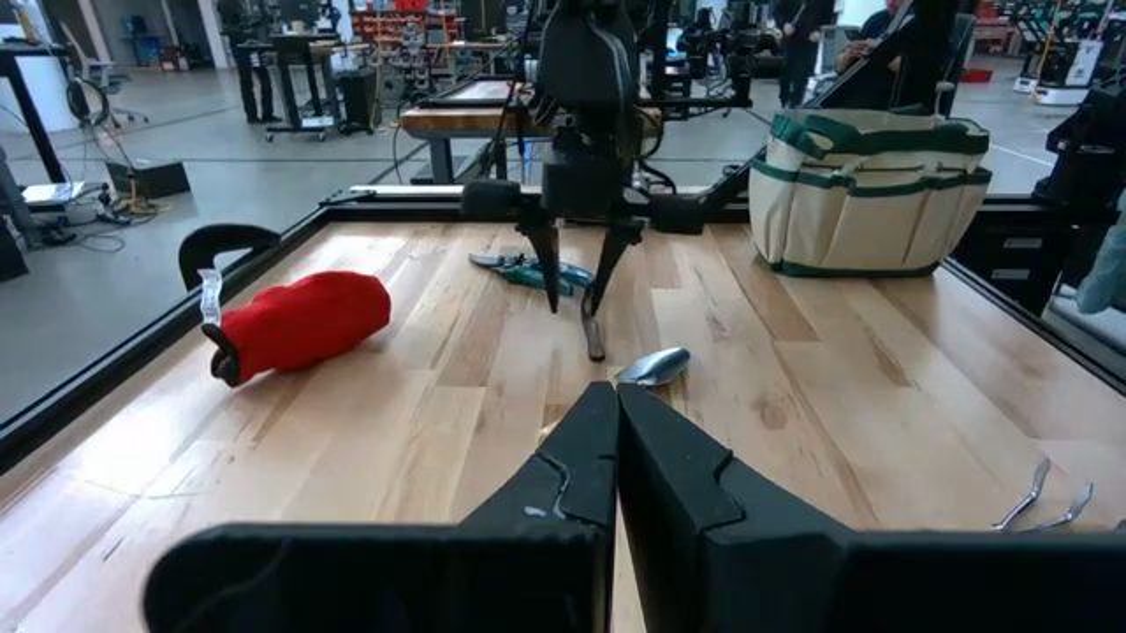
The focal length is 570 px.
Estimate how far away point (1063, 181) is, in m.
0.719
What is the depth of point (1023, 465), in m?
0.340
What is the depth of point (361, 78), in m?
4.085
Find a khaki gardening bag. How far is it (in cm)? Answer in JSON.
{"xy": [862, 196], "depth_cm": 52.6}
